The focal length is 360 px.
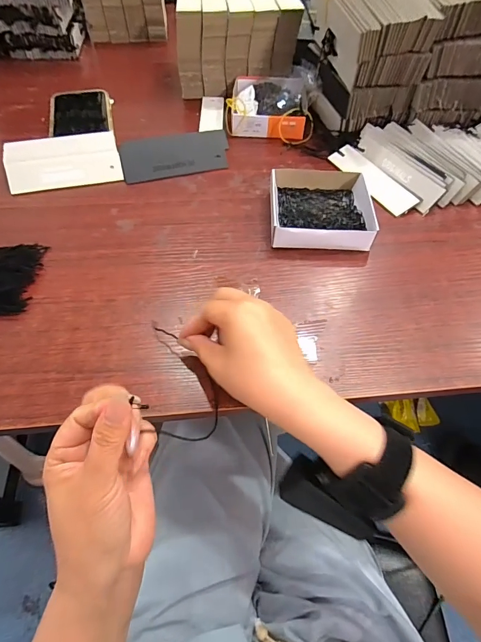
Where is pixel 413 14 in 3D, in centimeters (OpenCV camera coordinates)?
(18.1, -31.9, 37.5)

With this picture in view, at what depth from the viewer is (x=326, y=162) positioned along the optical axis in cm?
46.0

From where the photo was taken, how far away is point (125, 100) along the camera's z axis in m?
0.542

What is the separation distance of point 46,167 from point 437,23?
17.96 inches

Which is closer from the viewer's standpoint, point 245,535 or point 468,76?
point 245,535

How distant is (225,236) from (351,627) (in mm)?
383

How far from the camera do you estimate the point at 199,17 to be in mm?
466

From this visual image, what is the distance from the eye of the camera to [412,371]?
303 mm

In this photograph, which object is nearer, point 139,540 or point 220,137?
point 139,540

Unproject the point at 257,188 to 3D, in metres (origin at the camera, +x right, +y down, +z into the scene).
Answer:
(0.020, -0.158, 0.430)

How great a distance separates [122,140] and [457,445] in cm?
104.2

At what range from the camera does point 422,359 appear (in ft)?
1.016

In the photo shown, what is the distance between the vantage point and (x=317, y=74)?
48.2 cm

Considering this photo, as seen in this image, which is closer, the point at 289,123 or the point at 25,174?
the point at 25,174

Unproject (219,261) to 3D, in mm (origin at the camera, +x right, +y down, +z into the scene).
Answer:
(-21, -60, 364)

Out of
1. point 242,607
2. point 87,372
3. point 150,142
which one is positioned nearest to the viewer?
point 87,372

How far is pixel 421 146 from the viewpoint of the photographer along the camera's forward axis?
0.441 meters

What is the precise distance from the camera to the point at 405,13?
0.377 meters

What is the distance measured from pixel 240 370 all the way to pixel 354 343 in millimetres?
130

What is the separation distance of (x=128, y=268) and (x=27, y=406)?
0.152 meters

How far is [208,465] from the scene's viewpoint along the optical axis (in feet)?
1.223

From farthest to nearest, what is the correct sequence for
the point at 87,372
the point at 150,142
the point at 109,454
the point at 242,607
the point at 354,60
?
the point at 150,142 > the point at 354,60 > the point at 242,607 > the point at 87,372 > the point at 109,454

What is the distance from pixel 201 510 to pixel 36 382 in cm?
19.9
